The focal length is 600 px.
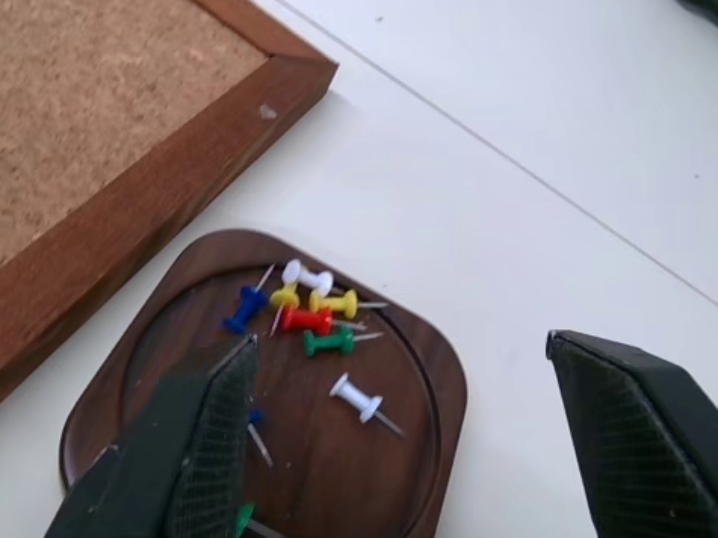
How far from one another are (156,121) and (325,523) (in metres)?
0.132

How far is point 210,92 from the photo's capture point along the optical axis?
206mm

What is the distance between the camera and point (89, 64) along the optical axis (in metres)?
0.191

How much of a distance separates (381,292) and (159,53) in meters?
0.113

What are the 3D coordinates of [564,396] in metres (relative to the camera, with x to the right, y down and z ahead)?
(0.035, 0.022, 0.101)

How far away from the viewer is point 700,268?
31.1 cm

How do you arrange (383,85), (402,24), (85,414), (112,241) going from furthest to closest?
1. (402,24)
2. (383,85)
3. (112,241)
4. (85,414)

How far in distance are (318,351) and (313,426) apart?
0.078 ft

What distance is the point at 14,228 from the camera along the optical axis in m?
0.151

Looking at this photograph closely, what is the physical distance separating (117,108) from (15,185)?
0.043 meters

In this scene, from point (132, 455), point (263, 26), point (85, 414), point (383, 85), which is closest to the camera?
point (132, 455)

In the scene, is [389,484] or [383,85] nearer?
[389,484]

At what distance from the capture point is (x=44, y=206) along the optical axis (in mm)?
158

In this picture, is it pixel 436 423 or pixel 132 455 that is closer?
pixel 132 455

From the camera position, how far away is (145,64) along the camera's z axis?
0.658ft

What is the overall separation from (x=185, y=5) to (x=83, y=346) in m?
0.139

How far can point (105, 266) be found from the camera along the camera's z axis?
15.3 cm

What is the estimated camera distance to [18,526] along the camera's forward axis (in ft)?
0.405

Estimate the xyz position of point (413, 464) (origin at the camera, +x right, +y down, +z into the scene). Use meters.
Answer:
(0.016, 0.057, 0.169)

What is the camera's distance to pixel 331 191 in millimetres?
222

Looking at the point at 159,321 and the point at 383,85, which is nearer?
the point at 159,321

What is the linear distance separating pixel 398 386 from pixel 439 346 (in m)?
0.022

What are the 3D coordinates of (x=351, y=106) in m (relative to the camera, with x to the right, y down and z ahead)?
(-0.003, -0.068, 0.254)
